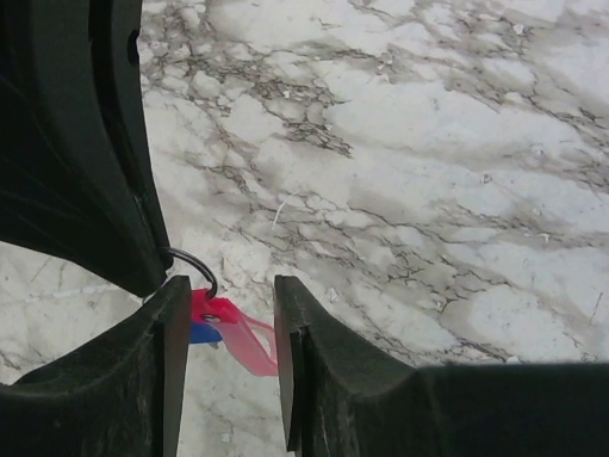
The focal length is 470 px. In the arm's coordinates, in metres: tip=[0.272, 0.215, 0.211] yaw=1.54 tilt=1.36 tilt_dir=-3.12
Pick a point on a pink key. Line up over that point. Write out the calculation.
Pink key: at (236, 327)
Spot straight below the gripper: (309, 380)
Error right in the image ≈ -0.010 m
Error up in the image ≈ -0.003 m
Image right, in the arm's axes = (cos(yaw), sin(yaw)) = (cos(1.54), sin(1.54)) = (0.031, 1.000)
Image up, in the arm's axes = (-sin(yaw), cos(yaw)) = (-1.000, 0.031)
Move = error right × image right + error up × image up = -0.010 × (0.031, 1.000) + (-0.003) × (-1.000, 0.031) = (0.003, -0.010) m
Target = tip + move = (0.272, 0.215) + (0.003, -0.010) = (0.275, 0.205) m
Distance to move = √(0.003² + (-0.010)²) = 0.010 m
Lined up to begin with (within 0.02 m)? 0.010 < 0.02, so yes
